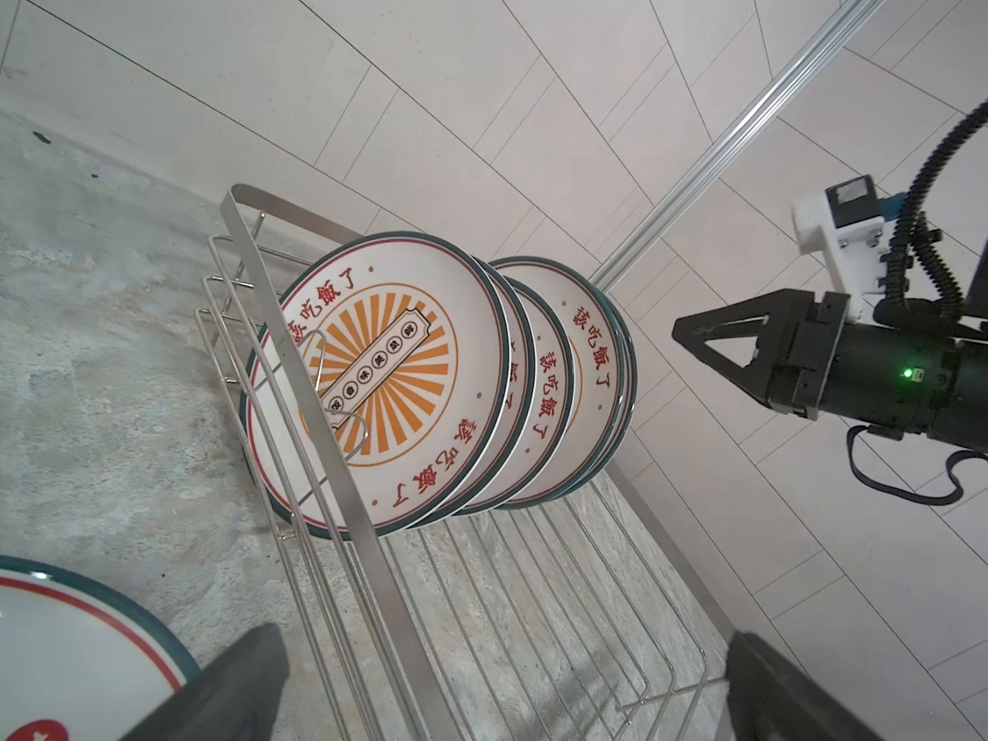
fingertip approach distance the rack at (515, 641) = 0.18 meters.
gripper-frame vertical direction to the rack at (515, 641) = Down.
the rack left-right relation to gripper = Right.
